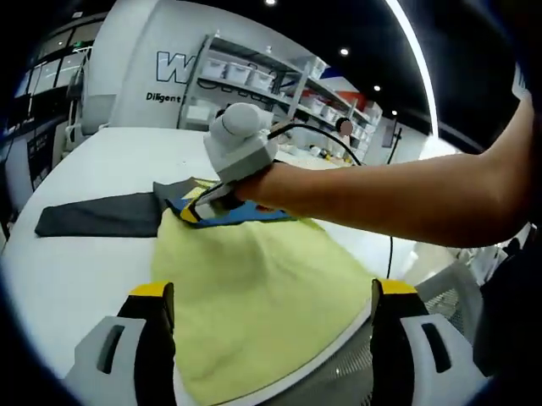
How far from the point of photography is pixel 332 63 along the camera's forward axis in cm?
301.8

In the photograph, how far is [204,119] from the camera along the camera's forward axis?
1854 millimetres

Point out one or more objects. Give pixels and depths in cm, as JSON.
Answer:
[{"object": "garment", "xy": [254, 296], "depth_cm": 20.6}]

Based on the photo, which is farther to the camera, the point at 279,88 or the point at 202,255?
the point at 279,88

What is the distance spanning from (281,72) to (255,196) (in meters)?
3.213

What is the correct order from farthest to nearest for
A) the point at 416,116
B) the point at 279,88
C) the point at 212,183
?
the point at 416,116 → the point at 279,88 → the point at 212,183

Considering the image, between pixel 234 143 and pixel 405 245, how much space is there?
0.618m

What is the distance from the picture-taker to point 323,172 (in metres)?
0.177

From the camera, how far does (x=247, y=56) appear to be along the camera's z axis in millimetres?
1941

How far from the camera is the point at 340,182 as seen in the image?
16.2 centimetres

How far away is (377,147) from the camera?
15.508ft

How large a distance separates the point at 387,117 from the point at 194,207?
6.443 metres

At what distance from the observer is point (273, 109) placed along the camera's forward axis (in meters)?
2.917

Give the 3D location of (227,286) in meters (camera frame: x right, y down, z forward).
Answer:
(-0.060, 0.105, 0.206)

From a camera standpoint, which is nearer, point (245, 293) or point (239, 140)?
point (239, 140)

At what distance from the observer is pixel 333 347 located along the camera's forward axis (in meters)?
0.161

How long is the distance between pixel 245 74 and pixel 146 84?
4.545ft

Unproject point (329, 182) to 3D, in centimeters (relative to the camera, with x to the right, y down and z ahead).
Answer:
(5.2, -2.0, 16.7)
